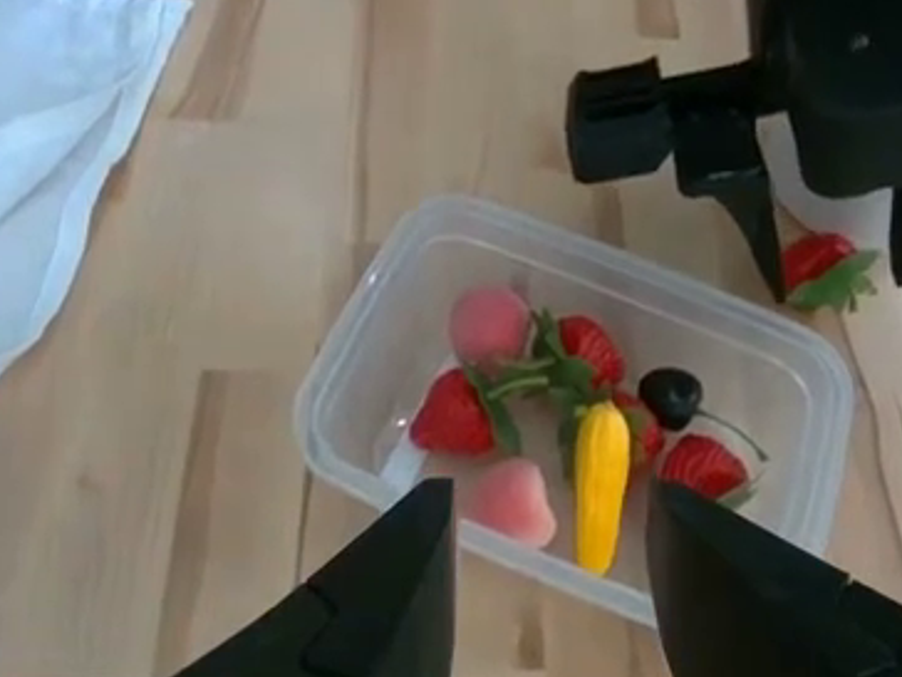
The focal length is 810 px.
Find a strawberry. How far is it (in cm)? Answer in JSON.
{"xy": [687, 462], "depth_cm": 29.1}
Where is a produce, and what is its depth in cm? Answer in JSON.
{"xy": [506, 504], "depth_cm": 28.4}
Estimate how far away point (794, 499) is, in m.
0.27
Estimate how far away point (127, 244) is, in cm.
33.8
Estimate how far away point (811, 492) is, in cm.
26.7
